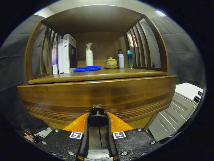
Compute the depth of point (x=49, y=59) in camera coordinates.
About 30.6 cm from the camera.
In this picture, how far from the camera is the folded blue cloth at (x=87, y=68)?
Maybe 36.7 cm.
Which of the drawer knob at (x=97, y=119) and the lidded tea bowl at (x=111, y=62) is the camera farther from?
The more distant is the lidded tea bowl.
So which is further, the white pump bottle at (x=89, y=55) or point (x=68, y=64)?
The white pump bottle at (x=89, y=55) lies farther out.
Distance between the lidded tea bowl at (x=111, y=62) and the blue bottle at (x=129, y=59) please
Estimated: 14.2 cm.
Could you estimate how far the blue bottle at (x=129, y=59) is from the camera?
It's 45.9 cm away.
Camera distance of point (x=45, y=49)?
25.6 cm from the camera.
